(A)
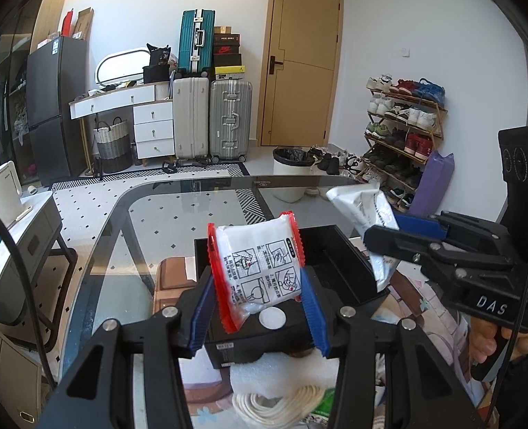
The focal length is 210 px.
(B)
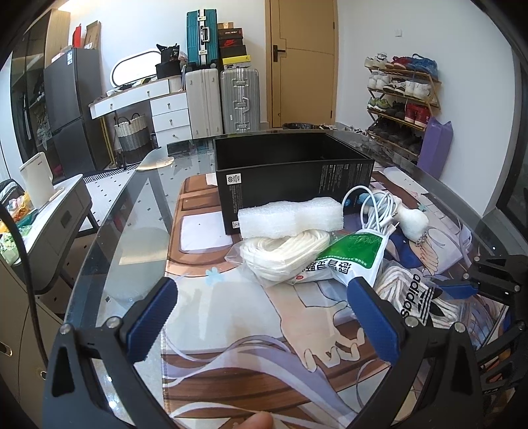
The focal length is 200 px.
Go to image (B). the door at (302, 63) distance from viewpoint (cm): 186.6
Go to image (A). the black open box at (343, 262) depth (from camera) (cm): 24.3
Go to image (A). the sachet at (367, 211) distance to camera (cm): 14.1
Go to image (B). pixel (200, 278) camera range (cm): 17.2
